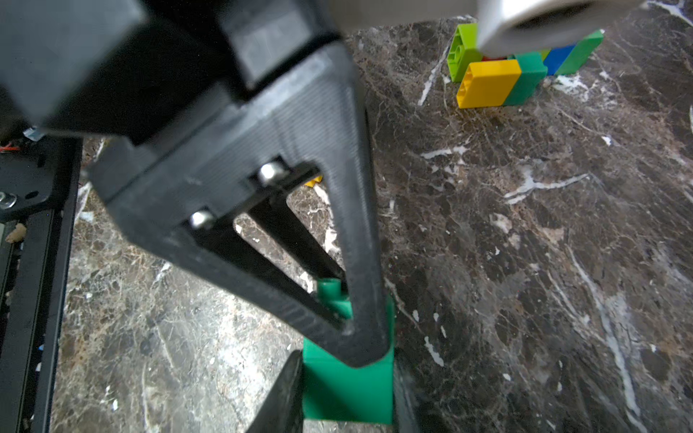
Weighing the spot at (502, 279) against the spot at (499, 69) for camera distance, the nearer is the spot at (502, 279).
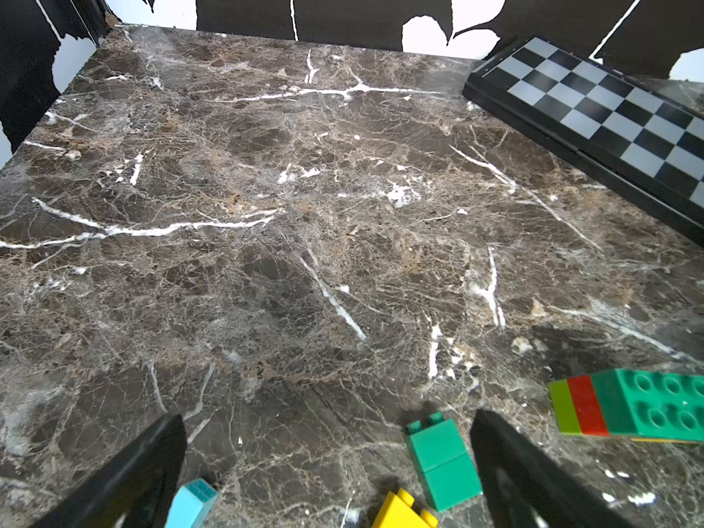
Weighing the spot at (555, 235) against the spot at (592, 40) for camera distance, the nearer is the spot at (555, 235).
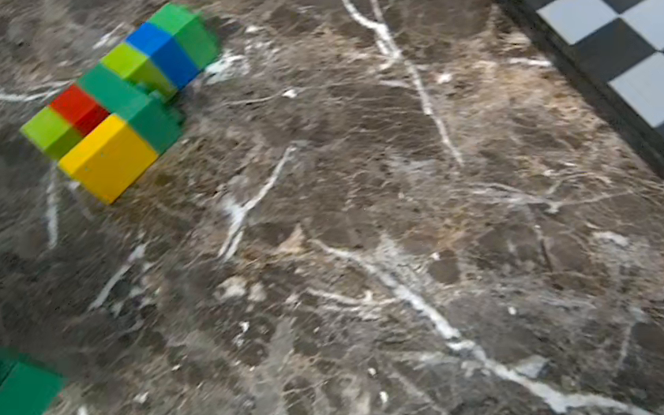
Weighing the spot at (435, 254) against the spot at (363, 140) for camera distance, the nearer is the spot at (435, 254).
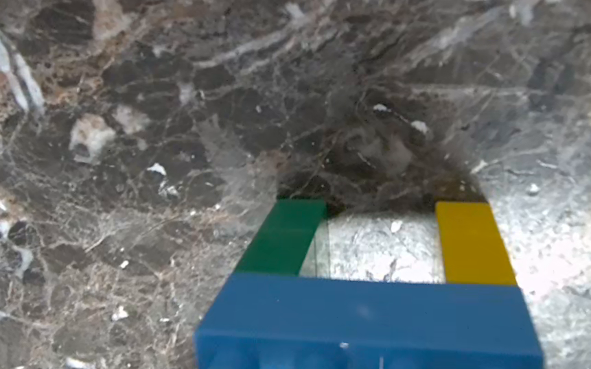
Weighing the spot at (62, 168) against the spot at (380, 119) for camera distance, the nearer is the spot at (380, 119).
